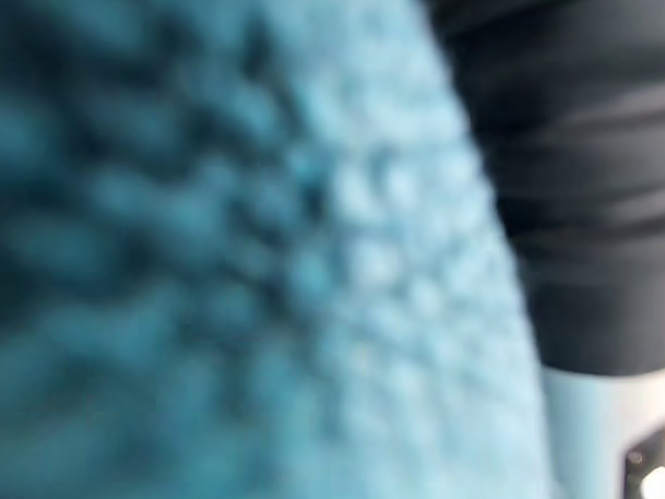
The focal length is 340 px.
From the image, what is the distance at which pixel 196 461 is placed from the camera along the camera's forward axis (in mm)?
35

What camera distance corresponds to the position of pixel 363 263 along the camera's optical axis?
0.186 ft

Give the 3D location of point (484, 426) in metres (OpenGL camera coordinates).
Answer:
(0.028, -0.033, -0.062)

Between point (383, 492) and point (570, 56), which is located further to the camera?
point (570, 56)

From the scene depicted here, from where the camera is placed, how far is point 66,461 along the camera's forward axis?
0.030m

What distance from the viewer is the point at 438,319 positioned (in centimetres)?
6.4

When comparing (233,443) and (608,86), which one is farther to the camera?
(608,86)

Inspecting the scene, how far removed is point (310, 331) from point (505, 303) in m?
0.055

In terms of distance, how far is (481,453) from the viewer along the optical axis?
59mm

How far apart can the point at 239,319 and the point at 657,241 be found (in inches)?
4.95

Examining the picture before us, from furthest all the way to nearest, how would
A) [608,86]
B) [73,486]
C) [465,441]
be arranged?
[608,86]
[465,441]
[73,486]

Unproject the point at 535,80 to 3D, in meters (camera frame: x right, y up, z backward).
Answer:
(0.054, 0.045, -0.094)

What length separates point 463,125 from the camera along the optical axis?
0.307ft

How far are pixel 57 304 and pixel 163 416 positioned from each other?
0.015 meters

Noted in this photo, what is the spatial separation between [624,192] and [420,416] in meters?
0.092

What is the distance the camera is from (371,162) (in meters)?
0.063

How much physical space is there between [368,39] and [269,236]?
44 mm

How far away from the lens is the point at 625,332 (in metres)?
0.114

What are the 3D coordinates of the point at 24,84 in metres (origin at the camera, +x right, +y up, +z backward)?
(-0.033, 0.017, -0.038)

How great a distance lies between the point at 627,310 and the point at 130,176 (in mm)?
144

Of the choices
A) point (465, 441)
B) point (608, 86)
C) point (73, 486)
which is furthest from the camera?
point (608, 86)

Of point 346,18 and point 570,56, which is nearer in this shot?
point 346,18

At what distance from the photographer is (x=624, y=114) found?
89mm
